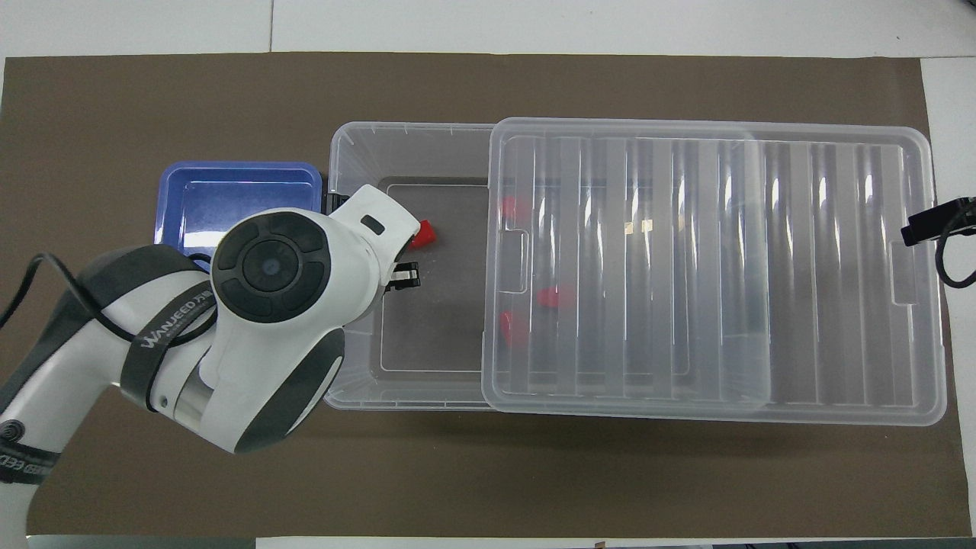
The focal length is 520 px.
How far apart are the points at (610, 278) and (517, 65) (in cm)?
43.8
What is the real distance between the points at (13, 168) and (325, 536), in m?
0.806
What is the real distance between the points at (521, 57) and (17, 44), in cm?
88.5
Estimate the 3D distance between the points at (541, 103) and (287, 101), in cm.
43.3
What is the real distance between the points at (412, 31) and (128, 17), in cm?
50.4
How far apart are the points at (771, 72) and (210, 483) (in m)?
1.137
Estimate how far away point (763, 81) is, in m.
0.890
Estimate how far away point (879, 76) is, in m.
0.889
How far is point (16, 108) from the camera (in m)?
0.892
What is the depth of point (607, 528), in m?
0.813
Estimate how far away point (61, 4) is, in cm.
92.4
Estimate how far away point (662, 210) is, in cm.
69.3
